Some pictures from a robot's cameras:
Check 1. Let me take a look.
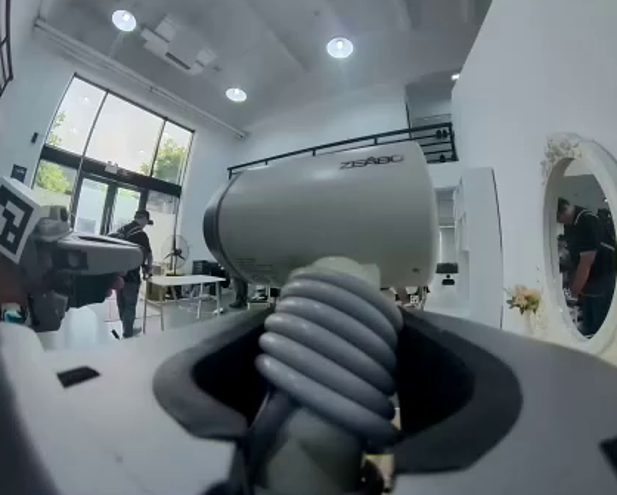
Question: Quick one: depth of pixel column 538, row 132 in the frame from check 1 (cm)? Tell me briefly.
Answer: 55 centimetres.

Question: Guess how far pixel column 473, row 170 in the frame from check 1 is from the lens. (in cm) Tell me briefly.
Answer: Around 137 centimetres.

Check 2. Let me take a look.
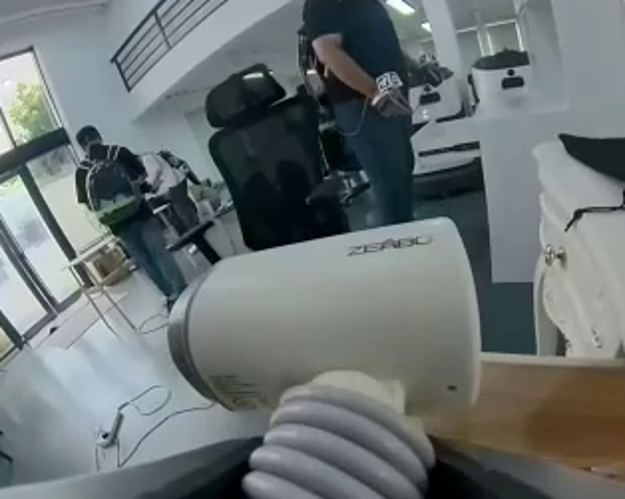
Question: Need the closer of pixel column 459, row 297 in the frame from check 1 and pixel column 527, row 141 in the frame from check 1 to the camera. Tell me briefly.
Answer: Pixel column 527, row 141 in the frame from check 1.

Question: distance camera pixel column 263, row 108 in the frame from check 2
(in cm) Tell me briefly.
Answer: 118 centimetres or so.

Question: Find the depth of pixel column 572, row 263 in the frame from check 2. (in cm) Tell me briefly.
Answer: Around 29 centimetres.

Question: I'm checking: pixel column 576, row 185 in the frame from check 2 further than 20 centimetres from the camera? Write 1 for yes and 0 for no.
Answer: 1

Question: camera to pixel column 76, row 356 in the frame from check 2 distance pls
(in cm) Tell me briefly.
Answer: I'd say 235 centimetres.

